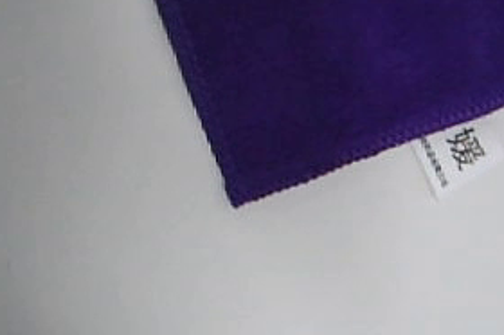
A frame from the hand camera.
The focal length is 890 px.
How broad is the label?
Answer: 16 mm
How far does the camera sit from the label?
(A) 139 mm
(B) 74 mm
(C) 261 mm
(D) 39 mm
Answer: C
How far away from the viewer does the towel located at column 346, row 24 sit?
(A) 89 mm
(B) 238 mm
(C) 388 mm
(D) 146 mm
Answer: B
